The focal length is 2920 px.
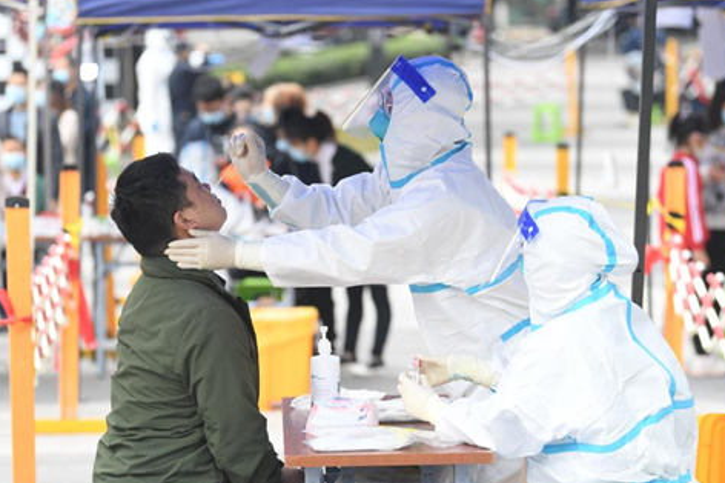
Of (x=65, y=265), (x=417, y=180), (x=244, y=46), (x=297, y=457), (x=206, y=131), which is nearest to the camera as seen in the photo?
(x=297, y=457)

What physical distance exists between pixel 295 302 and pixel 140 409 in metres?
11.6

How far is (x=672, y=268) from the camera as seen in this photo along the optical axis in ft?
52.0

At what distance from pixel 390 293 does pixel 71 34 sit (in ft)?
18.6

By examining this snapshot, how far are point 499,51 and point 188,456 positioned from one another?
2150 cm

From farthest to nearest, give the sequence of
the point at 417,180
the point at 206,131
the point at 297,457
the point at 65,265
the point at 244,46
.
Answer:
the point at 244,46 → the point at 206,131 → the point at 65,265 → the point at 417,180 → the point at 297,457

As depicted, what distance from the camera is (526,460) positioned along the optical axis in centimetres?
830

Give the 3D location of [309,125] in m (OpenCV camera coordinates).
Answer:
(-0.34, -0.75, 18.86)

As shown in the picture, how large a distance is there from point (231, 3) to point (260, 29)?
284 centimetres

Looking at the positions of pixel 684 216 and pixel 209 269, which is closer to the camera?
pixel 209 269

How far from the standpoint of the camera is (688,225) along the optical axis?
1886 cm

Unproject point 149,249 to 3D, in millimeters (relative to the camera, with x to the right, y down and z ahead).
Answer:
(-589, 23, 8077)

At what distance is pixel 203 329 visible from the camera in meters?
7.74

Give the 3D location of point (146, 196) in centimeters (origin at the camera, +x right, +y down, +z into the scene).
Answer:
(-59, -12, 796)

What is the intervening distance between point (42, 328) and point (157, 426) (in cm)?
721

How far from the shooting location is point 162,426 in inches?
310

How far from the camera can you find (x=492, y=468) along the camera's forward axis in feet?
28.0

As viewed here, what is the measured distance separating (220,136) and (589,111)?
42.1m

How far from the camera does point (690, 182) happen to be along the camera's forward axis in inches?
740

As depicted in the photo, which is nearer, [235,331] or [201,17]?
[235,331]

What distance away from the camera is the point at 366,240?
8.45 m

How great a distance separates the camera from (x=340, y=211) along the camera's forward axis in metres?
10.0

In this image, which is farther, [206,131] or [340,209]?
[206,131]
